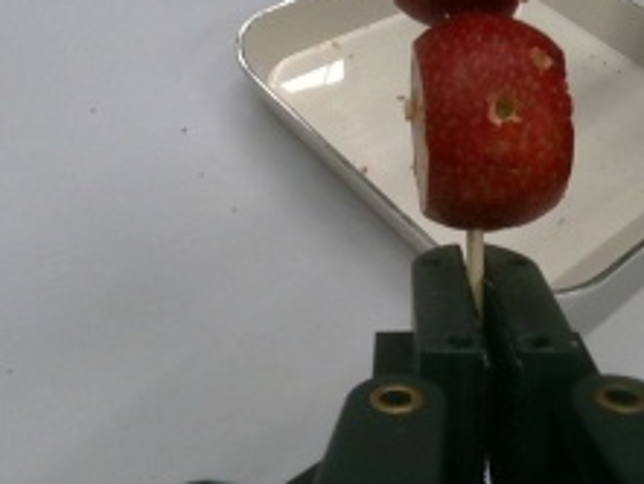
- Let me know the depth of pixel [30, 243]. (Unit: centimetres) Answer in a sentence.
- In this image, the depth of pixel [30, 243] is roughly 18.9 cm.
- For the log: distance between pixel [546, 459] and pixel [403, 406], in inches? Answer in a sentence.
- A string stretched from pixel [546, 459] to pixel [403, 406] would measure 0.8 in.
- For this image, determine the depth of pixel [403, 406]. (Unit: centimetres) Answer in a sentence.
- Seen from the camera, pixel [403, 406] lies at a depth of 7.0 cm.
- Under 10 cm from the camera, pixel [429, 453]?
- yes
